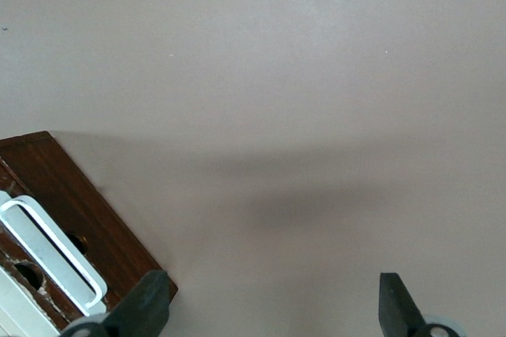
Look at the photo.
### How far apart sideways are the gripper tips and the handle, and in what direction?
left: 294 mm

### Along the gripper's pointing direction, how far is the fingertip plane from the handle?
about 263 mm

